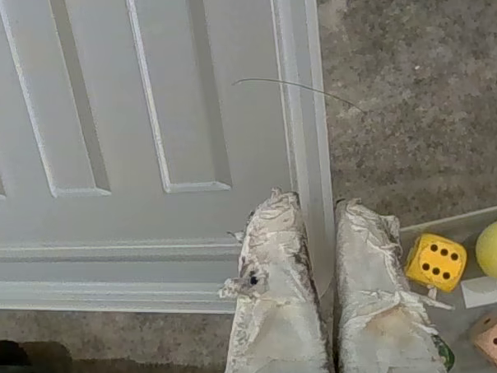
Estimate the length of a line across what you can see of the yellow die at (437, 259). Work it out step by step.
Real span: about 5.2 cm
Endpoints: (428, 285), (445, 238)
Apparent span = sqrt((445 - 428)^2 + (285 - 238)^2) = 50 px
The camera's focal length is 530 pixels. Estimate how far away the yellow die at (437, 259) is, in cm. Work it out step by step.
Depth = focal length * real span / apparent span = 530 * 5.2 / 50 = 55.1 cm
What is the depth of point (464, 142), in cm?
61.3
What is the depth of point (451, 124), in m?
0.615
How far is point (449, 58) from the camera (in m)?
0.620
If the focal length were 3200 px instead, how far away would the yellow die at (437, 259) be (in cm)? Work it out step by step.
Depth = focal length * real span / apparent span = 3200 * 5.2 / 50 = 332.8 cm
